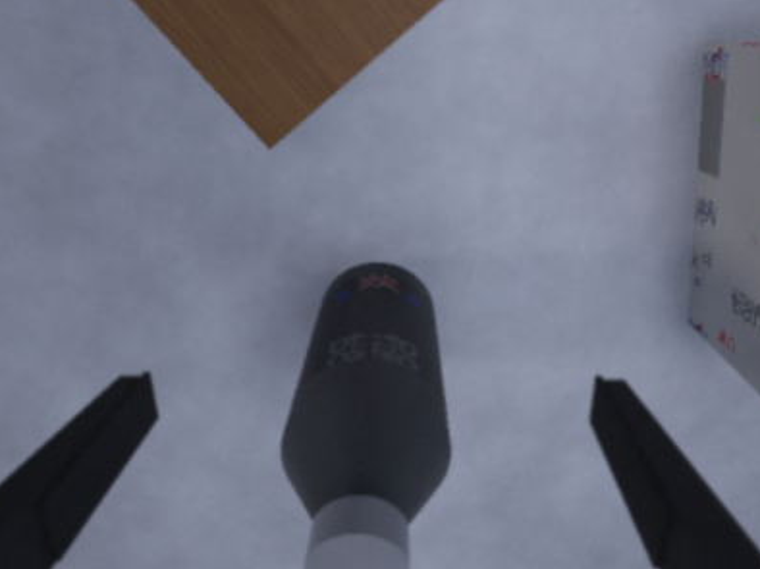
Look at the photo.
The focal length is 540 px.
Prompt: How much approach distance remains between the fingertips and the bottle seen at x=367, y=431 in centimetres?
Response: 4.5

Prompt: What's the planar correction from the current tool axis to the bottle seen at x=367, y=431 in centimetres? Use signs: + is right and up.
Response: [-0.7, -4.7]

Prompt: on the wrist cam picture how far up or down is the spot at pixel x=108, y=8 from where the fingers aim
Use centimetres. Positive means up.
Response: 8.5

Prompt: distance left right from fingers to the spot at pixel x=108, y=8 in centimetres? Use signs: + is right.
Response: -12.8

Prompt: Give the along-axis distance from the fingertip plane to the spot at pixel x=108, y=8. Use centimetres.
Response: 15.8

